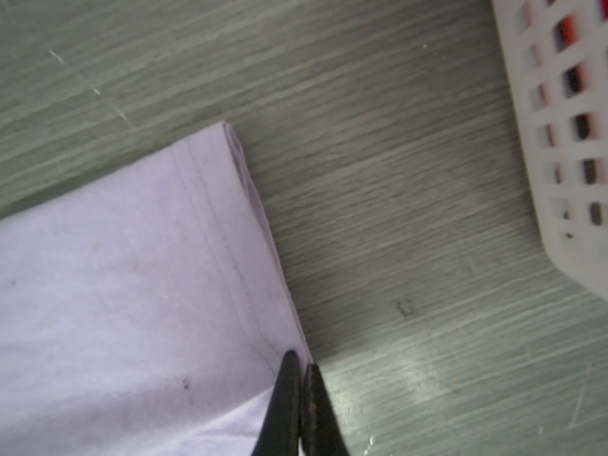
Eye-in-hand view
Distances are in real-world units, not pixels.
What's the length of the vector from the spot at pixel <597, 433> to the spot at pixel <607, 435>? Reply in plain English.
The Euclidean distance from the spot at pixel <597, 433> to the spot at pixel <607, 435> measures 0.4cm.

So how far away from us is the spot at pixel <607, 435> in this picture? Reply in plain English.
Looking through the camera, the spot at pixel <607, 435> is about 10.5cm away.

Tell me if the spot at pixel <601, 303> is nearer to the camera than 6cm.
no

